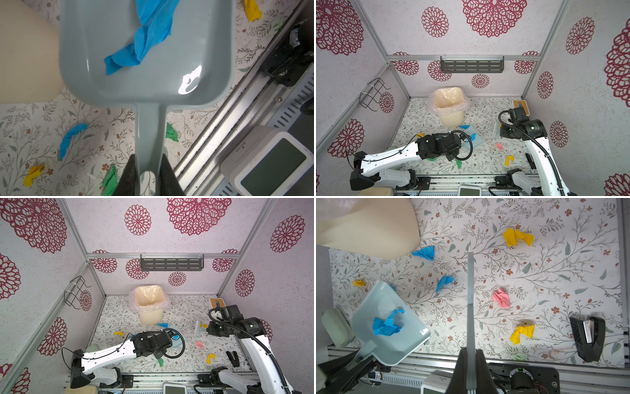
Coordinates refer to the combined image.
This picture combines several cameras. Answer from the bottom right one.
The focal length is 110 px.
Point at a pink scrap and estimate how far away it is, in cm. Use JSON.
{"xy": [500, 298], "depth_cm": 33.3}
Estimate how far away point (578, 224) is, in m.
0.29
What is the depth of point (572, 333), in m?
0.30
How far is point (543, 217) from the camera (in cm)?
31.0
